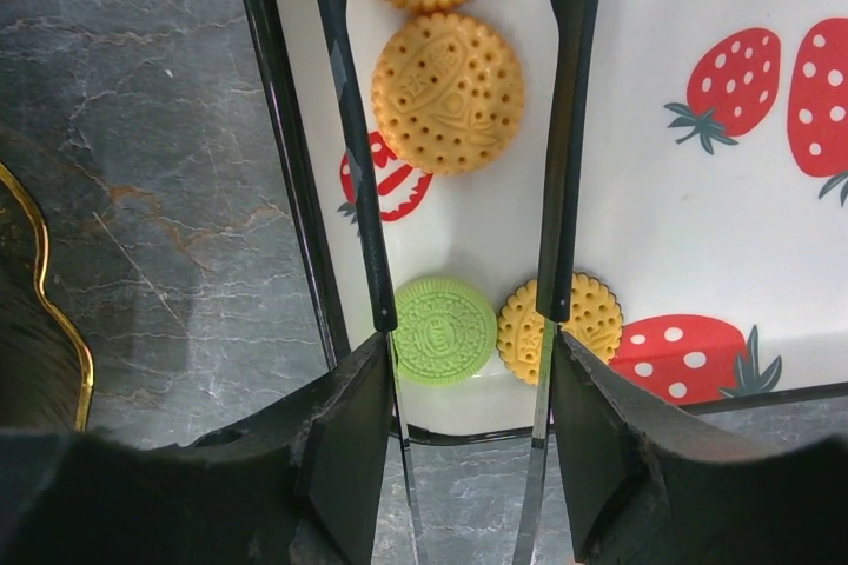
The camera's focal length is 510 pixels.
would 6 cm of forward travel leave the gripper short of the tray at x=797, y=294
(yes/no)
No
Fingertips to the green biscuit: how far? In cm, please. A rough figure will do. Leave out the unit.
4
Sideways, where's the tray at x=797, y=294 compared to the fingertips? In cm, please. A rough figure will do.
13 right
